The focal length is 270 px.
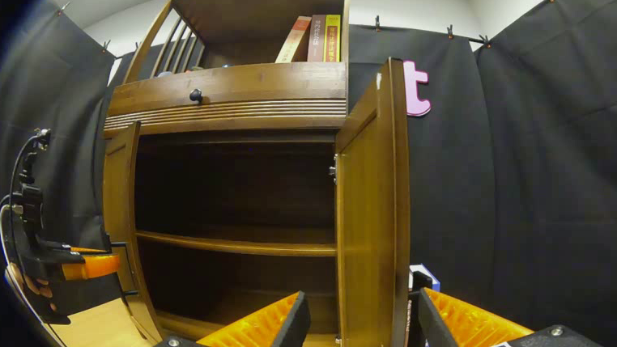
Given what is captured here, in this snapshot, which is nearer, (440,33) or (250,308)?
(250,308)

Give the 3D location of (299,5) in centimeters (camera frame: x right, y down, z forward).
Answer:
(-6.1, -63.2, 70.0)

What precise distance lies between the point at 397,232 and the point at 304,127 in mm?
326

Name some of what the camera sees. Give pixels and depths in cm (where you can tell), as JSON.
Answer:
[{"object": "small white box", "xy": [415, 268]}, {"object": "round knob", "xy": [197, 95], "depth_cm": 44.9}]

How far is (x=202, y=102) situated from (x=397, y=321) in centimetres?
50.0

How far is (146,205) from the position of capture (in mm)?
651

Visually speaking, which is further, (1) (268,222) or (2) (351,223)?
(1) (268,222)

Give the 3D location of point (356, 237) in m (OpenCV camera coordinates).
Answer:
(0.053, 0.083, 0.284)

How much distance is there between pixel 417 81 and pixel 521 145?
0.526 m

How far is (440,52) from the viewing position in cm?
99.6

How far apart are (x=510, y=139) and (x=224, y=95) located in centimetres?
100.3

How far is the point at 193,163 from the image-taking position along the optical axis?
0.813 meters

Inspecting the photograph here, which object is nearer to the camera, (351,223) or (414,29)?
(351,223)

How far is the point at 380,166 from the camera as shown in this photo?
0.183 meters

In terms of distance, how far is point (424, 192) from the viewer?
34.73 inches

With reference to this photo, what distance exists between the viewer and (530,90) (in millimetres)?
657

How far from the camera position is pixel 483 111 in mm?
901

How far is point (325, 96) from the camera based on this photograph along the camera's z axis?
447mm
